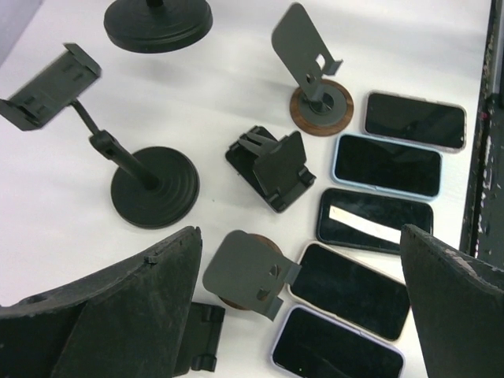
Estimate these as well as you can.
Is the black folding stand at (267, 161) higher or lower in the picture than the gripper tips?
higher

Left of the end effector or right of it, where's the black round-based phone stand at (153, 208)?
left

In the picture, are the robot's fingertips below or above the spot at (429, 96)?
below

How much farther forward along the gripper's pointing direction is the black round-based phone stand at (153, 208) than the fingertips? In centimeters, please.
17.6

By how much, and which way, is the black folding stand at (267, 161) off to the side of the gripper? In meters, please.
0.036 to the left

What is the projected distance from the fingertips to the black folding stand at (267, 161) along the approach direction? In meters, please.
0.180

